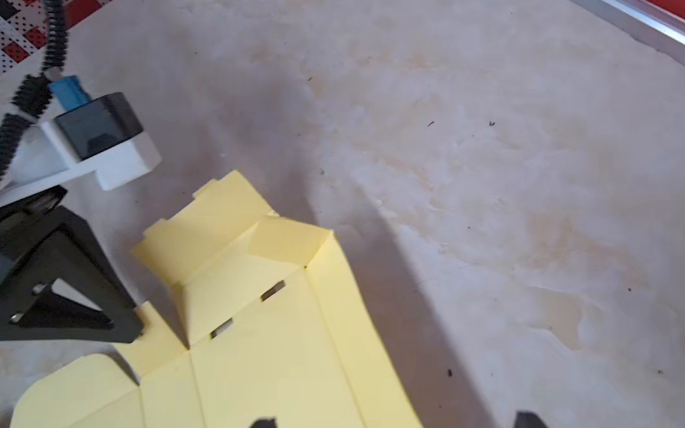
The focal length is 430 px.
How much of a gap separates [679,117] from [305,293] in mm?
285

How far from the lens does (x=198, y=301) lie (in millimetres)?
329

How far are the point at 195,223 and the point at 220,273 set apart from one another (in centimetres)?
3.8

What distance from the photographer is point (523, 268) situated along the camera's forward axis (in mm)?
271

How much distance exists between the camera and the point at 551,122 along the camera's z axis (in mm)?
308

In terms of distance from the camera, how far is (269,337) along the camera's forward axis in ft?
0.982

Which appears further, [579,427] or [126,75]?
[126,75]

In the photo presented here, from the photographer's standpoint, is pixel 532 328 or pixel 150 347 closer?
pixel 532 328

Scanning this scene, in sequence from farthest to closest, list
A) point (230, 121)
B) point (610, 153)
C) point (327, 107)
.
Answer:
point (230, 121)
point (327, 107)
point (610, 153)

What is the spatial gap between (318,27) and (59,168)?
26.7 centimetres

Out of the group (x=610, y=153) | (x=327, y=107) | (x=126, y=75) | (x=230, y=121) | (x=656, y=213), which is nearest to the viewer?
(x=656, y=213)

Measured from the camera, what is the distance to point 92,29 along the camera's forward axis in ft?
1.822

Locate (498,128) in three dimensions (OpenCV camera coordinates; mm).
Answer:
(121, -62, 321)

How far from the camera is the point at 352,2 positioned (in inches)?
17.13

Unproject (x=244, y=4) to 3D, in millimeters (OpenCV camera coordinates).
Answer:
(-106, -219, 490)

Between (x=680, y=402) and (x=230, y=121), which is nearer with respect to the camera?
(x=680, y=402)

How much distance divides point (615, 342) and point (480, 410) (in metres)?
0.086

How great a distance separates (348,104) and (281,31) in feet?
0.427

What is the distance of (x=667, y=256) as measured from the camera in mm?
245

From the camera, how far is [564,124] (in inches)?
11.97

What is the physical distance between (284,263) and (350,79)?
6.72 inches

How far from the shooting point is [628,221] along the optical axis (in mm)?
261

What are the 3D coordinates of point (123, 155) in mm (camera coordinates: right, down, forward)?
(-122, -32, 259)
